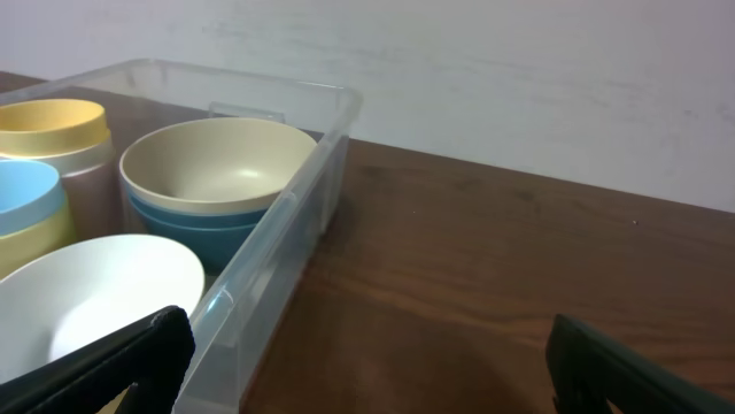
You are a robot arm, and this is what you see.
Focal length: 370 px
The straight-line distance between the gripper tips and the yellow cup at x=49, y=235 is 0.263 metres.
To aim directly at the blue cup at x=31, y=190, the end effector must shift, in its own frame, down.
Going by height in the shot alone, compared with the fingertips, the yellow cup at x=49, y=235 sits higher.
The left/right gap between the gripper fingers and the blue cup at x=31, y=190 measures 0.230 metres to the left.
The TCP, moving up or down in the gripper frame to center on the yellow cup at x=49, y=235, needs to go 0.051 metres down.
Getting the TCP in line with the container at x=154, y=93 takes 0.242 metres to the left and 0.012 metres up.
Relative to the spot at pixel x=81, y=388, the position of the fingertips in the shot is higher.
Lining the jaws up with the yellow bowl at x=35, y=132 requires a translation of 0.236 metres to the left and 0.009 metres up.
